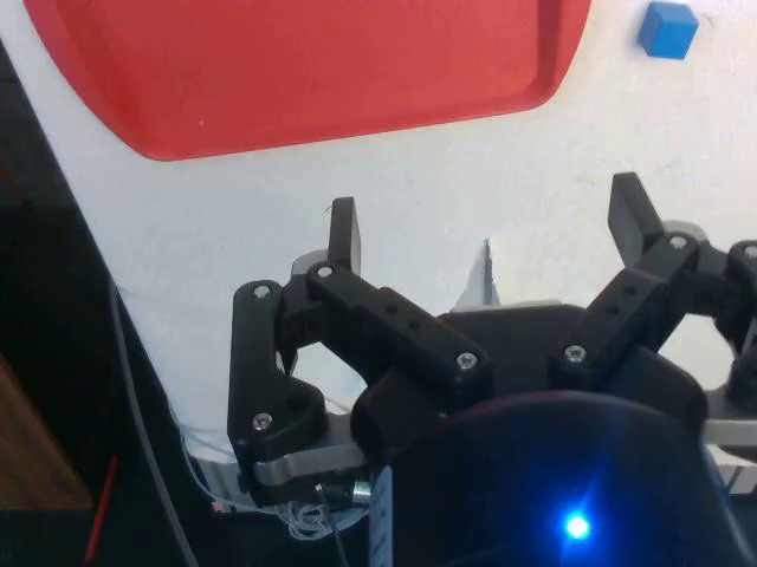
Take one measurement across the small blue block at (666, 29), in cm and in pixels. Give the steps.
Real size ≈ 3.9 cm
Edges: (642, 22), (692, 38)
Apparent size = √((692 - 642)² + (38 - 22)²) = 52 px
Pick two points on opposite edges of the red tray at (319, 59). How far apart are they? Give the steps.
Real size ≈ 37.1 cm
Edges: (68, 80), (561, 80)
Apparent size = 561 - 68 = 493 px
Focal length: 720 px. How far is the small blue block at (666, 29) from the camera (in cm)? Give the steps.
Distance = focal length × real size / apparent size = 720 × 3.9 / 52 = 54.0 cm
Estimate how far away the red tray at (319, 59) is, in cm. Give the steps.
Distance = focal length × real size / apparent size = 720 × 37.1 / 493 = 54.2 cm
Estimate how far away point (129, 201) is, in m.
0.663
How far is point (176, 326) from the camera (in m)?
0.791
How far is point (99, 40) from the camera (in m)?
0.539
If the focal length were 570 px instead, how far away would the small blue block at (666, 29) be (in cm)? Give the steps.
Distance = focal length × real size / apparent size = 570 × 3.9 / 52 = 42.8 cm
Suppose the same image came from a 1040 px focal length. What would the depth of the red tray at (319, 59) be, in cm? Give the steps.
Distance = focal length × real size / apparent size = 1040 × 37.1 / 493 = 78.3 cm
